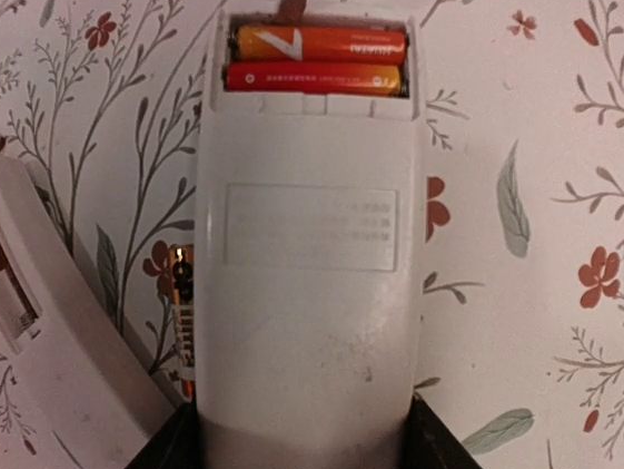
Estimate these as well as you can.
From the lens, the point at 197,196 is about 83 millimeters away.
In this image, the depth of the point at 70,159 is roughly 109 millimeters.
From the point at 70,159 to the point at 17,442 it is 129 millimeters.
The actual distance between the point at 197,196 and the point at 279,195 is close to 19 millimeters.
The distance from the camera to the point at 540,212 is 95 millimeters.
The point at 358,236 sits 81 millimeters from the camera.
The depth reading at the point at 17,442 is 116 millimeters.
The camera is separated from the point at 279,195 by 81 millimeters.
